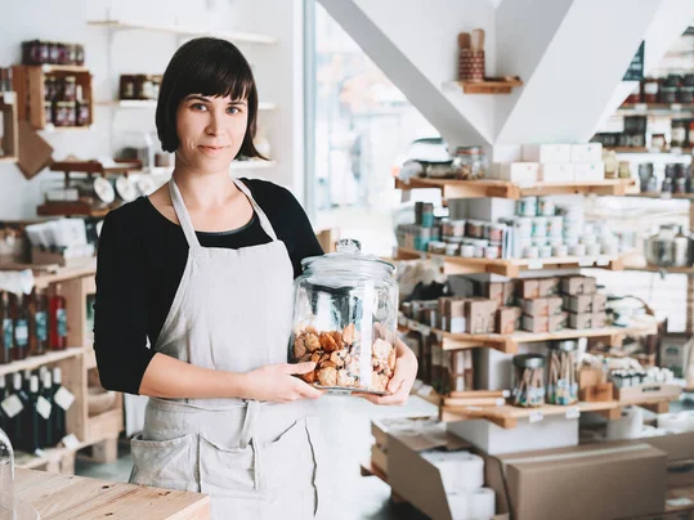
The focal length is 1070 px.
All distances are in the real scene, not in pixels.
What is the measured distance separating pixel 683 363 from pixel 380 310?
4.72 meters

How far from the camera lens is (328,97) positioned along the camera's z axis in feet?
26.3

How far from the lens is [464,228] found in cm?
461

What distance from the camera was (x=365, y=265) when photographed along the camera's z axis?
229 centimetres

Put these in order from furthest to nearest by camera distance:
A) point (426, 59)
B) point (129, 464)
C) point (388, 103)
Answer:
point (388, 103)
point (129, 464)
point (426, 59)

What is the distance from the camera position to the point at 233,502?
2.09 meters

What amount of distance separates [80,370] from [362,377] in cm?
345

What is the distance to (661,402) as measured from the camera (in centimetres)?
480

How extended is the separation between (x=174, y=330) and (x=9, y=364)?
312 centimetres

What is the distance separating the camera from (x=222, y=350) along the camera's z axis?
2.07 m

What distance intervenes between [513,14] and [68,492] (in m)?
3.10

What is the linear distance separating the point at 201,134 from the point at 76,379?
3533 mm

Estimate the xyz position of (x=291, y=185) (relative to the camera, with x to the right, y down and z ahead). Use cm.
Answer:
(-40, -54, 771)

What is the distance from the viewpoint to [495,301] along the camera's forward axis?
14.7ft

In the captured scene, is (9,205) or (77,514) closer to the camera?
(77,514)

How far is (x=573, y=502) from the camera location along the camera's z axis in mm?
4436

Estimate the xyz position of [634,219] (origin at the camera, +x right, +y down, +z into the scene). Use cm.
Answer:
(191, -27, 708)

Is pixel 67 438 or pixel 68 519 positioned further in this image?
pixel 67 438

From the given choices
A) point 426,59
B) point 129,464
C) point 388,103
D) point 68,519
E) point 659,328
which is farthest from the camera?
point 388,103

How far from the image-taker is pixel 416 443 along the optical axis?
4.74 metres

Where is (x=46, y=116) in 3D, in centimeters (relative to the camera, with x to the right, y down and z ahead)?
(-158, -76, 560)

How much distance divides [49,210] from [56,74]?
760mm

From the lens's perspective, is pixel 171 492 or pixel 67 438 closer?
pixel 171 492
